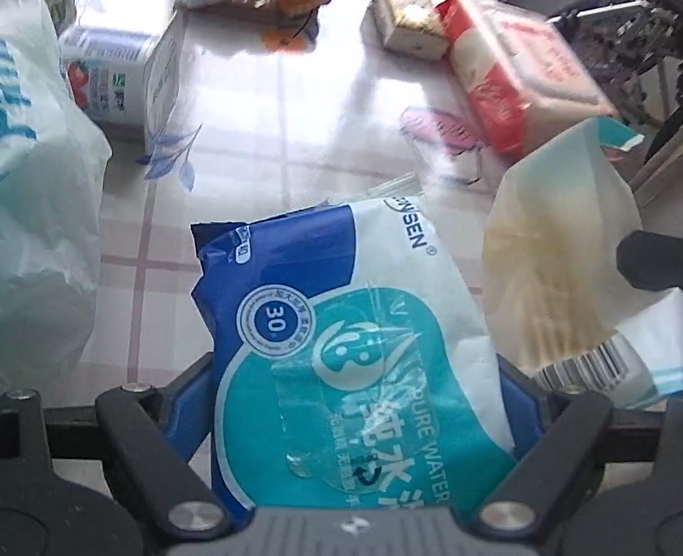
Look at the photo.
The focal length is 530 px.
Prompt: Which is nearer to the camera, would you say: the table at x=278, y=110 or the spot at pixel x=123, y=159? It may not be in the frame, in which case answer "none".
Response: The spot at pixel x=123, y=159.

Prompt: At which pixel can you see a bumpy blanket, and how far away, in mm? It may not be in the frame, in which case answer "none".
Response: none

Prompt: How far does the spot at pixel x=91, y=130 lie from the point of view of this shot?
Response: 183 millimeters.

Prompt: What distance separates the spot at pixel x=339, y=64 from the camera?
Response: 370 millimeters.

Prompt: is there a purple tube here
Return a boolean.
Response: False

Prompt: What is the Euclidean distance between the spot at pixel x=125, y=410 and the small box at x=405, y=21? It may not be in the frame, in which case answer "none".
Response: 389 millimeters.

Prompt: Point to a wet-wipe pack, then give the depth in mm. It may not be in the frame, in which case answer "none".
Response: x=348, y=358, 114 millimeters

